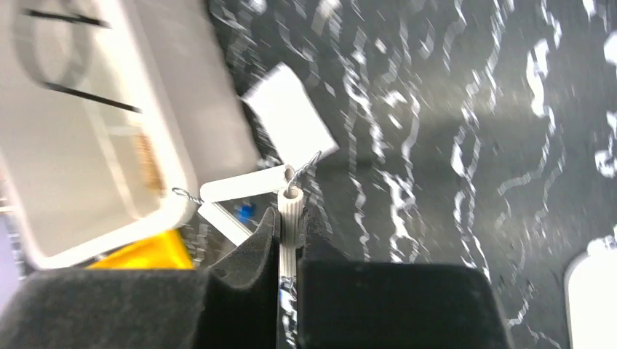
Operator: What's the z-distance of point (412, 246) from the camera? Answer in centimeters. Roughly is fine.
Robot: 30 cm
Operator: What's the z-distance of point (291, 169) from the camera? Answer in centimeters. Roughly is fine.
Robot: 14 cm
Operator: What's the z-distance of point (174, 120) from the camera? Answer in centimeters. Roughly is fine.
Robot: 22 cm
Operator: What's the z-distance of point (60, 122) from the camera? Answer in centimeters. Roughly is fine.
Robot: 34 cm
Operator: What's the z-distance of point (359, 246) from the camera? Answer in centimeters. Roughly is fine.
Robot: 32 cm
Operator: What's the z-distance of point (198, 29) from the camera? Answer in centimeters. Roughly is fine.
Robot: 31 cm
